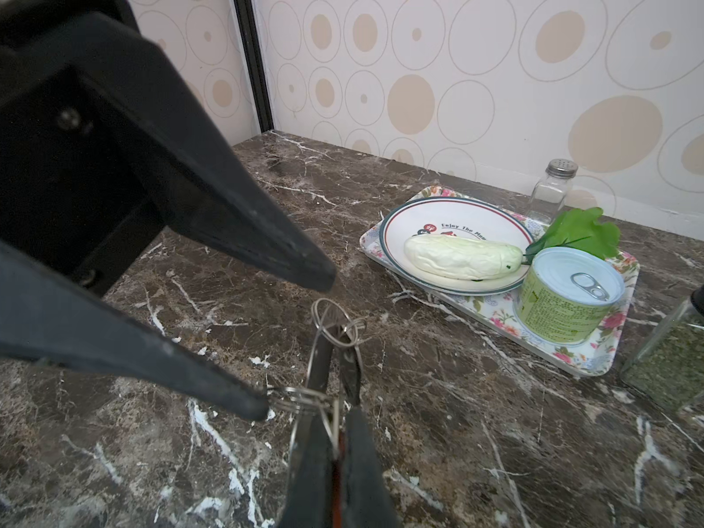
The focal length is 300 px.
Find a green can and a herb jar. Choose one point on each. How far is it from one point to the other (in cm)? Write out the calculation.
Green can: at (572, 287), depth ≈ 27.6 cm
Herb jar: at (687, 369), depth ≈ 23.0 cm
Difference across the image ≈ 7.7 cm
Depth difference = 27.6 - 23.0 = 4.6 cm
Straight-line distance = √(difference across the image² + depth difference²) = √(7.7² + 4.6²) = 9.0 cm
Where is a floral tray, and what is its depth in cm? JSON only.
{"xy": [584, 360], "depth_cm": 28.9}
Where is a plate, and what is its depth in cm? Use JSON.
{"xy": [443, 215], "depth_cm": 45.6}
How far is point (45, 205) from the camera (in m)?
0.079
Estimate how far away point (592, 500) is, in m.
0.214
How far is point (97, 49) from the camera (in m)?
0.071
